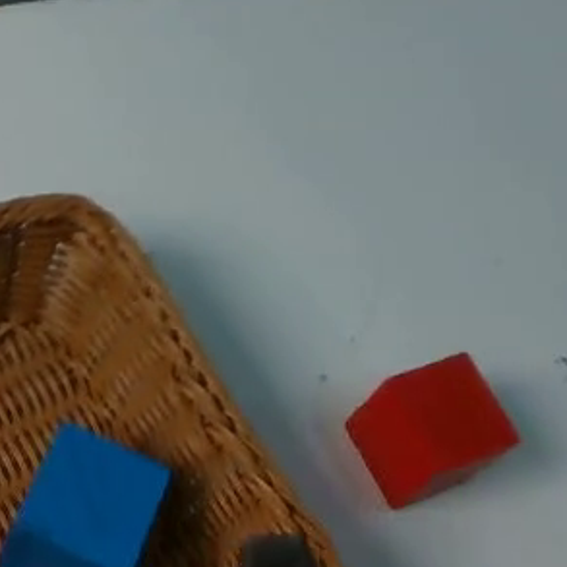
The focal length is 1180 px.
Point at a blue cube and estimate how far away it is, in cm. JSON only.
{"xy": [74, 544], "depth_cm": 45.3}
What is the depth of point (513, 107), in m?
0.743
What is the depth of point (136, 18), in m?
0.694
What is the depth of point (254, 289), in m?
0.618
